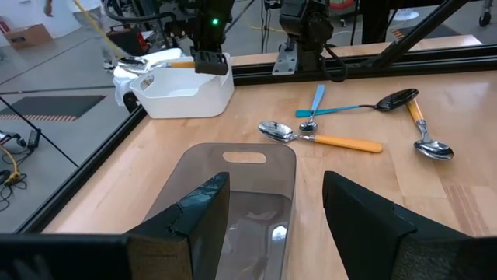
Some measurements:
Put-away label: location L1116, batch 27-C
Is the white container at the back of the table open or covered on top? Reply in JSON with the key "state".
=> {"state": "open"}
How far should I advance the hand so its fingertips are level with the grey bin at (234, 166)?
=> approximately 0.201 m
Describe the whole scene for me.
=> A wooden table holds several spoons with colourful handles, a flat grey item with a cut-out grip, and a white container near the back. Dark gripper fingers reach in from the bottom, and other robotic equipment hangs over the far side. Beyond the table is a grey floor with cables and a cardboard box.
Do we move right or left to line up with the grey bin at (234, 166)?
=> left
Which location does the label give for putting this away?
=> Location L1116
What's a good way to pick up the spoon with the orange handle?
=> Grip it around the middle of its handle and lift it gently, so it doesn't knock the spoons beside it.
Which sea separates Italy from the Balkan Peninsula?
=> The Adriatic Sea separates Italy from the Balkan Peninsula.
